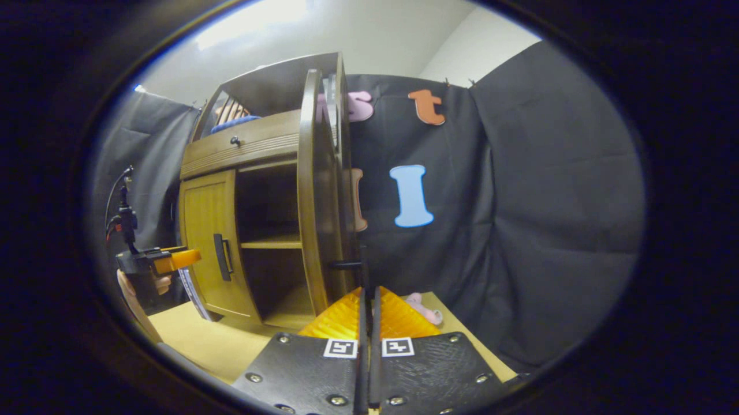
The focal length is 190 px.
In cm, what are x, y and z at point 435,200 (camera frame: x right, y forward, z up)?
(29.1, 79.6, 5.6)

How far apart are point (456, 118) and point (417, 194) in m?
0.61

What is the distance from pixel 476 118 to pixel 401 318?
48.04 inches

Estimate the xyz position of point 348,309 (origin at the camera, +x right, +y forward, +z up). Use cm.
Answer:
(-1.4, 10.2, -7.0)

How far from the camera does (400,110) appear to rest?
32.70 inches

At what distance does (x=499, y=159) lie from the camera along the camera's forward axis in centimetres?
76.5

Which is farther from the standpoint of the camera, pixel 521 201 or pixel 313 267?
pixel 521 201

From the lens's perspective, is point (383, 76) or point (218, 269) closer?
point (218, 269)

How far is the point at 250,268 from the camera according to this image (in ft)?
1.37

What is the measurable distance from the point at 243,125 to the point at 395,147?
0.65 m

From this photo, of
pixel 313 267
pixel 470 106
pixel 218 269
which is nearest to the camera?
pixel 313 267

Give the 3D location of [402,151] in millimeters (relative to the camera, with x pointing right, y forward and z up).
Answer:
(153, 825, 326)

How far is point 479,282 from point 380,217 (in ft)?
2.25

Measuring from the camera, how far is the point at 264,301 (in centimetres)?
45.8

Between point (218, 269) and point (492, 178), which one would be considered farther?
point (492, 178)

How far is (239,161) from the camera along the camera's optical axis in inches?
14.61

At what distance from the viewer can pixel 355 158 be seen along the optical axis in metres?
0.79

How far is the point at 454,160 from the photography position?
2.696 feet

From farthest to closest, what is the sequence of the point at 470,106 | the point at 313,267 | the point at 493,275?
the point at 470,106
the point at 493,275
the point at 313,267

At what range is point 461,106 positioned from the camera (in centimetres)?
88.4

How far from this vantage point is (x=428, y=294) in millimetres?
731

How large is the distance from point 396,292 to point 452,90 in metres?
1.42

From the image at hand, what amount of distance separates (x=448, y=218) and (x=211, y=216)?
904 millimetres
